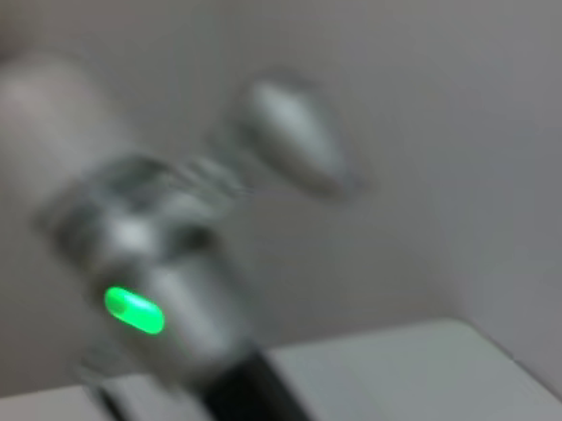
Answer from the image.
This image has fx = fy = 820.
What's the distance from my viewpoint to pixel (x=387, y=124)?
0.807 metres
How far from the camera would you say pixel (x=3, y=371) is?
1.207 metres
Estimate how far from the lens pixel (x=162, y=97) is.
1.142 metres
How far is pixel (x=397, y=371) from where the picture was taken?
0.710 metres
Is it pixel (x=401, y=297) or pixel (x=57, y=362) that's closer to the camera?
pixel (x=401, y=297)
